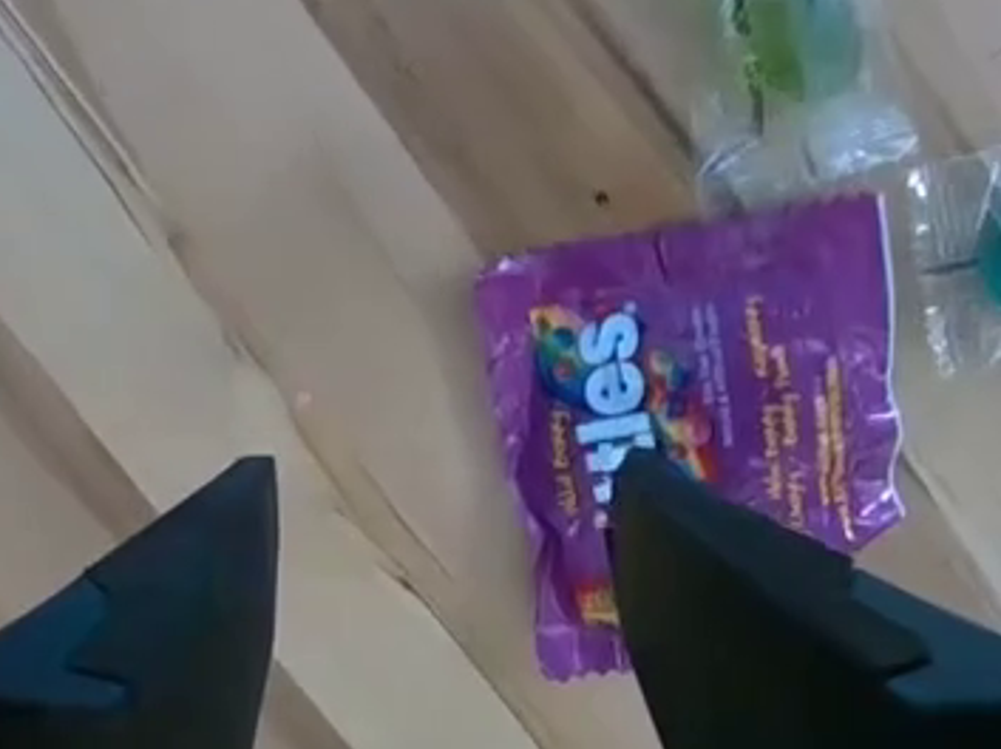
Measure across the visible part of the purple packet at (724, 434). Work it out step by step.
Physical size ≈ 7.2 cm
Endpoints: (507, 471), (893, 406)
Size in pixels = √((893 − 507)² + (471 − 406)²) = 391 px
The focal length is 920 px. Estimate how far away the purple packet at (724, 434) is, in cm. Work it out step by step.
Distance = focal length × physical size / size in pixels = 920 × 7.2 / 391 = 16.9 cm
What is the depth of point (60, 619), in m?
0.065
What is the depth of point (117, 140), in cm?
17.6
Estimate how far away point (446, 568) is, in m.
0.192
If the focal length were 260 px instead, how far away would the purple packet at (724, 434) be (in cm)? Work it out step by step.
Distance = focal length × physical size / size in pixels = 260 × 7.2 / 391 = 4.8 cm
